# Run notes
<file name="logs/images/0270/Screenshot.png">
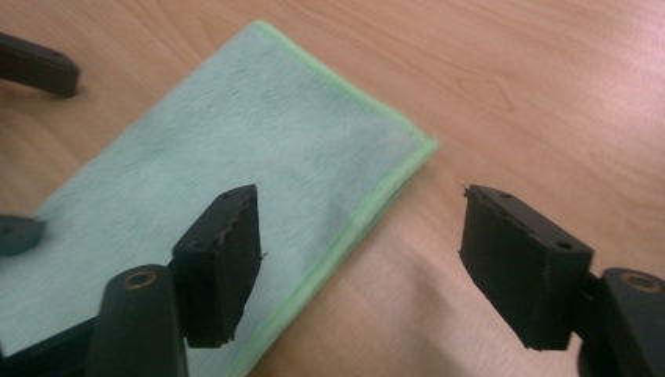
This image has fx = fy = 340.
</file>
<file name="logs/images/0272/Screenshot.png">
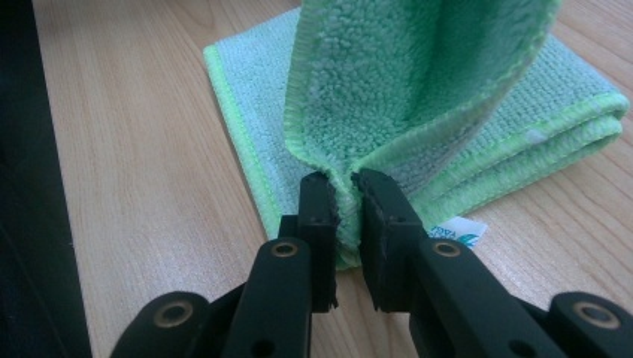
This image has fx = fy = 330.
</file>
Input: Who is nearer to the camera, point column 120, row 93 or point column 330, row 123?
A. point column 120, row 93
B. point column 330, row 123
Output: B
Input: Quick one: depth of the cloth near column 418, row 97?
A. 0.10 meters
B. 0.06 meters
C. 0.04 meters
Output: A
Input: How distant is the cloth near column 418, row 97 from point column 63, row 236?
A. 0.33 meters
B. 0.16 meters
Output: B
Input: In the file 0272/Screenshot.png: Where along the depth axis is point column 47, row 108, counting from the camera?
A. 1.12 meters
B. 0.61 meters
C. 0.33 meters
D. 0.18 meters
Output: D
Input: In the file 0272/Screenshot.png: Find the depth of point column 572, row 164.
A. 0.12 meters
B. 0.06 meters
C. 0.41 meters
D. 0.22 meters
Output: A
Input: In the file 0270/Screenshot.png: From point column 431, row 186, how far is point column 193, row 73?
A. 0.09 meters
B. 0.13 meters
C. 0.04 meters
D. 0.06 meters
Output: B
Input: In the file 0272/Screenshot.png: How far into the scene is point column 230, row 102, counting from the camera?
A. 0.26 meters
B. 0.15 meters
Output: B
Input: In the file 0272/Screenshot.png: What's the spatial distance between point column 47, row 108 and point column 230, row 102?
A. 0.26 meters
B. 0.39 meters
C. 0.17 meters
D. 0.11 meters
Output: D
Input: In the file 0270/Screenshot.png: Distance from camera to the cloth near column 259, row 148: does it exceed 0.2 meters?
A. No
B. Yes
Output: A
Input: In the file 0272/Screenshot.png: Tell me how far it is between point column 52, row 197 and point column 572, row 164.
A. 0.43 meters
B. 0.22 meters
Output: B
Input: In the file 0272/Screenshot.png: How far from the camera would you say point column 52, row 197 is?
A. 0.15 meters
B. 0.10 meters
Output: A
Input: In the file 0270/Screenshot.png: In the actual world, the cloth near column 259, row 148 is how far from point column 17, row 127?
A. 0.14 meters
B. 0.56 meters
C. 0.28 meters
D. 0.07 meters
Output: A
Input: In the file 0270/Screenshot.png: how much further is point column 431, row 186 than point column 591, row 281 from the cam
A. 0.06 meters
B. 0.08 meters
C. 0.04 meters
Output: B
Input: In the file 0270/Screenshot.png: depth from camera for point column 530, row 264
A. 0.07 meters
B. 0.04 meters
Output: A
